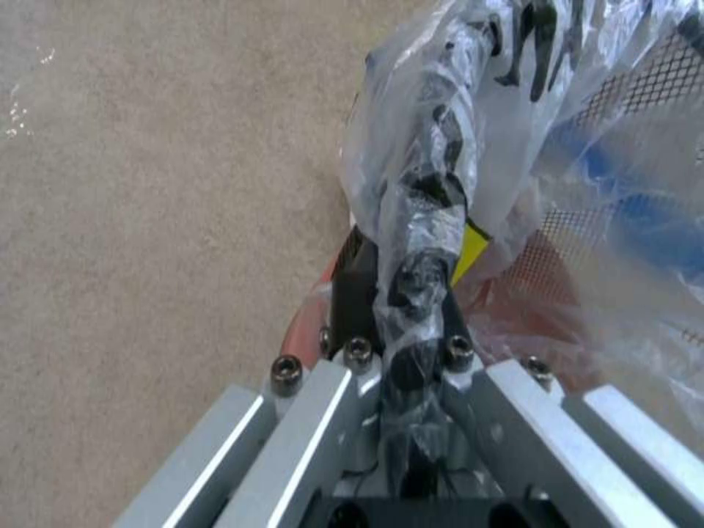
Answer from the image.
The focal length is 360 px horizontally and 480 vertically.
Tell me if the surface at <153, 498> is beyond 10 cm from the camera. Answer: no
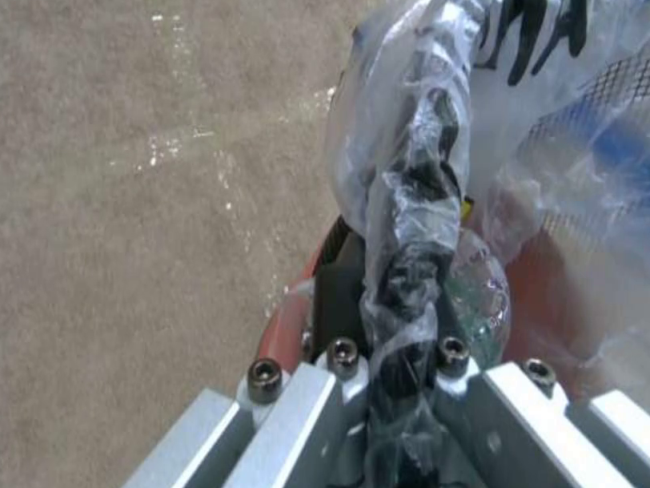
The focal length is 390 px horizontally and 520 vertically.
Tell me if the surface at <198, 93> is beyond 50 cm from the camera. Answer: yes
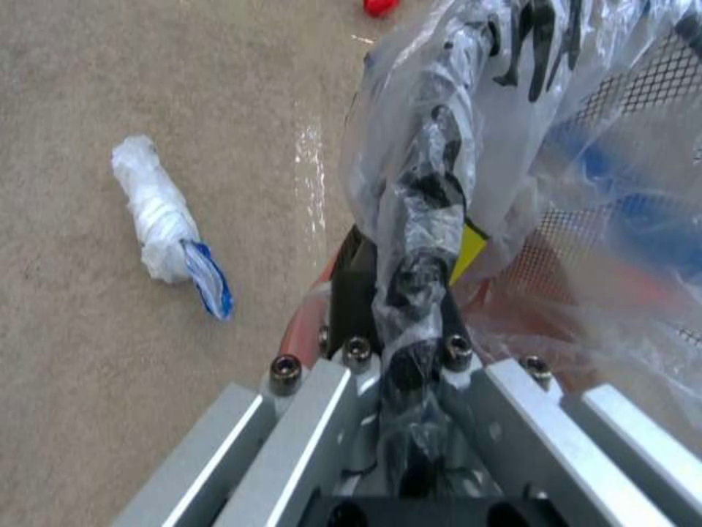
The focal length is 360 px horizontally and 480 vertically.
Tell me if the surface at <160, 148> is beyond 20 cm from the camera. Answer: yes
